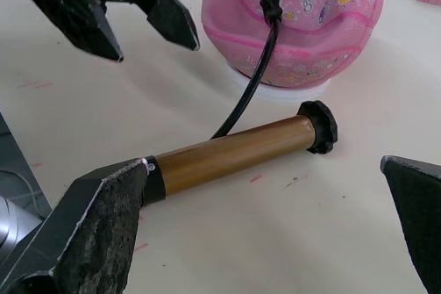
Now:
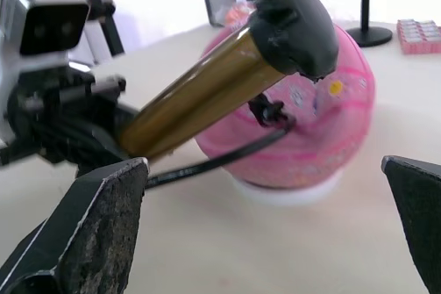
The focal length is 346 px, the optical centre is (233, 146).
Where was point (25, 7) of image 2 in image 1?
out of view
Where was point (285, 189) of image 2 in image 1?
[273, 87]
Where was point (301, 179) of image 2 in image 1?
[290, 78]
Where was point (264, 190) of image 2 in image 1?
hidden
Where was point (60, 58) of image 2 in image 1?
out of view
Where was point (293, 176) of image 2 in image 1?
[284, 73]
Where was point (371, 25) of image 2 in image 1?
out of view
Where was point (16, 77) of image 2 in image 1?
out of view
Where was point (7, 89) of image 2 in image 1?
out of view
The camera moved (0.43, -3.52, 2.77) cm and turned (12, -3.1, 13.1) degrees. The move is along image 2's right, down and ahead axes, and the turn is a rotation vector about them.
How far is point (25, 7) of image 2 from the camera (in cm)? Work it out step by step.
In image 1: out of view, so can't triangulate
Depth ≈ 18.6 cm
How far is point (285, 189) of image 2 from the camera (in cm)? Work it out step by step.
In image 1: (273, 87)
Lens distortion: small
Corrected for the turn = (273, 87) rotated by (-12, 3.1, -13.1) degrees = (285, 150)
Shift in y = 150 - 189 = -39 px
Pixels from centre = 150 - 146 = 4 px
Depth = (focal length · move down - pixels from centre · move ahead) / shift = (346 · (-3.52) - 4 · 2.77) / (-39) = (-1217.92 - 11.08) / (-39) = -1229 / (-39) = 31.5 cm
